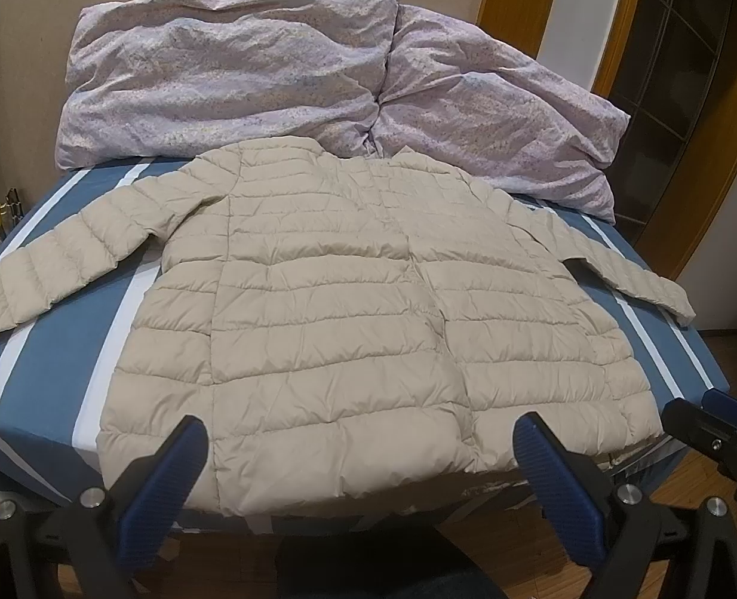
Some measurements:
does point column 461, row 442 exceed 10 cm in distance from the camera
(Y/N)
Y.
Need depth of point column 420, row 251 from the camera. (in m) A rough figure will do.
About 0.41 m.
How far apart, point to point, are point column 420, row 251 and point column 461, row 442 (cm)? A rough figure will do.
About 23 cm.
